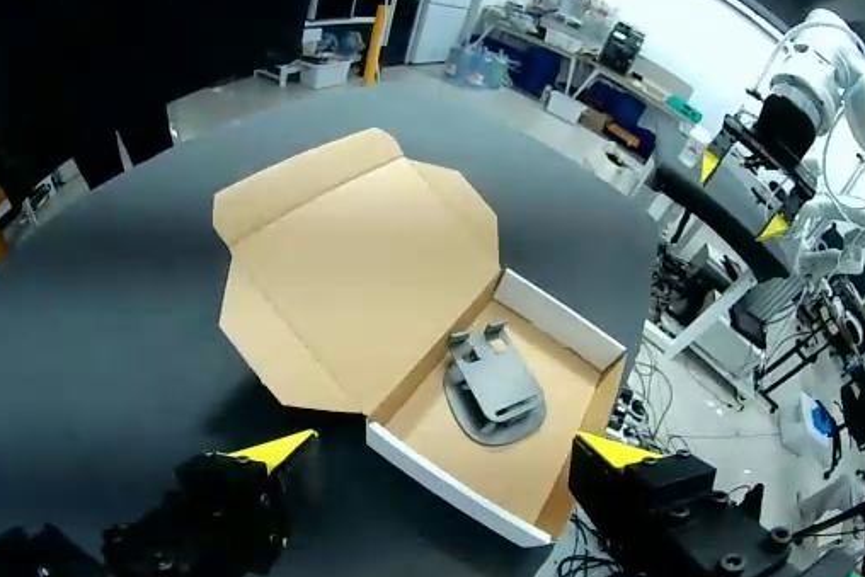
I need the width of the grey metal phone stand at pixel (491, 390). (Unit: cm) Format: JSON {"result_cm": 7.0}
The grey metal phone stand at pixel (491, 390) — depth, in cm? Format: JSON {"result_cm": 26.9}
